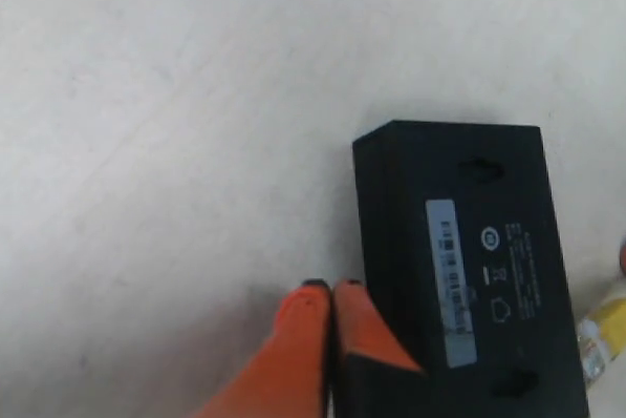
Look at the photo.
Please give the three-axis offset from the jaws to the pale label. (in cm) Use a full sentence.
Relative to the gripper's fingertips, the pale label is positioned 2.7 centimetres to the right, 0.8 centimetres up and 0.2 centimetres forward.
